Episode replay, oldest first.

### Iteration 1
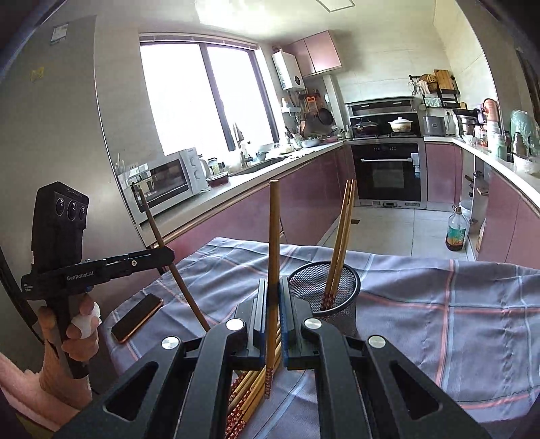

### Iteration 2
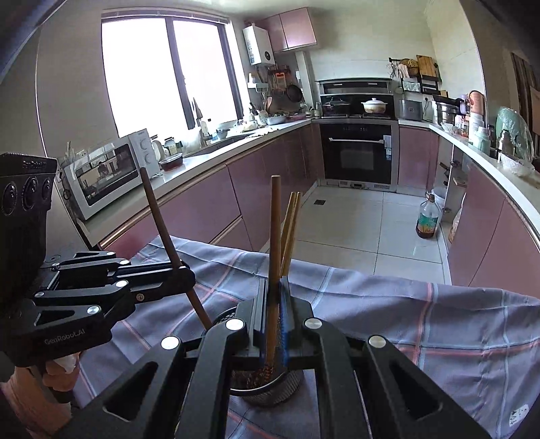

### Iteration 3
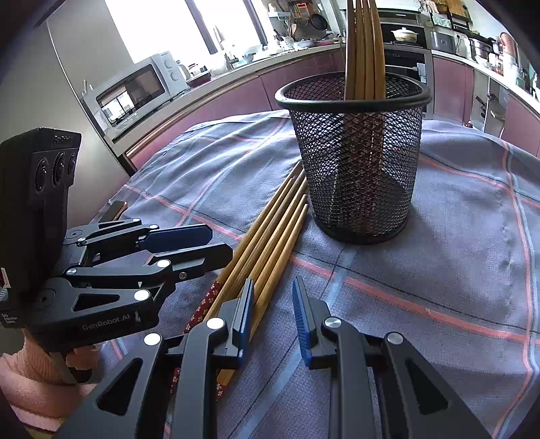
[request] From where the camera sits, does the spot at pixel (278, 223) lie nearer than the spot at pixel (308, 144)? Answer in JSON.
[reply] {"result": false}
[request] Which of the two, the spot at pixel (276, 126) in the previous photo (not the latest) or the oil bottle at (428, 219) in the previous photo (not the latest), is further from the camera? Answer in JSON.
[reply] {"result": "spot at pixel (276, 126) in the previous photo (not the latest)"}
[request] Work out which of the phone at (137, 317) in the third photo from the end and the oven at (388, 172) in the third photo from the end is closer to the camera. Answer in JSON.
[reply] {"result": "phone"}
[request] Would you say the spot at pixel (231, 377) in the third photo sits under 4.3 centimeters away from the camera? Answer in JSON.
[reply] {"result": false}
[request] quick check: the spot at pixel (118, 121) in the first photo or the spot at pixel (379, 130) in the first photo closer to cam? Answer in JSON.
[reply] {"result": "spot at pixel (118, 121) in the first photo"}
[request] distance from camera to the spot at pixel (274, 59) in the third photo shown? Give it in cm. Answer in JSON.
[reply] {"result_cm": 81.3}
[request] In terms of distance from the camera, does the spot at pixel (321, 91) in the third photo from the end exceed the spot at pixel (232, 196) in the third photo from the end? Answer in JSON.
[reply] {"result": true}
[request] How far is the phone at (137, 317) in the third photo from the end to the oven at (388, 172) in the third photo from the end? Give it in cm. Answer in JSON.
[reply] {"result_cm": 232.9}
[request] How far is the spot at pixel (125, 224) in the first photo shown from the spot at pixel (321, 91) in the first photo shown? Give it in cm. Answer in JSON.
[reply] {"result_cm": 279.2}
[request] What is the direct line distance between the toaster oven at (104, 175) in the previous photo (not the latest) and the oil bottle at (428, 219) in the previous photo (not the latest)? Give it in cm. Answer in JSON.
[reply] {"result_cm": 195.1}
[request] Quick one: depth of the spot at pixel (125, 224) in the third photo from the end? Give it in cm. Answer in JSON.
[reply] {"result_cm": 50.6}
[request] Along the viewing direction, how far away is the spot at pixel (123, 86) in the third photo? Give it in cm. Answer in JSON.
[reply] {"result_cm": 50.2}
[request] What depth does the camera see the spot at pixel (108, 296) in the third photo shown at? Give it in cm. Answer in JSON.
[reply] {"result_cm": 7.0}
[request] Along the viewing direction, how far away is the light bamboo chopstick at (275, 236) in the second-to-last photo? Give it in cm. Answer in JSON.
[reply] {"result_cm": 10.7}
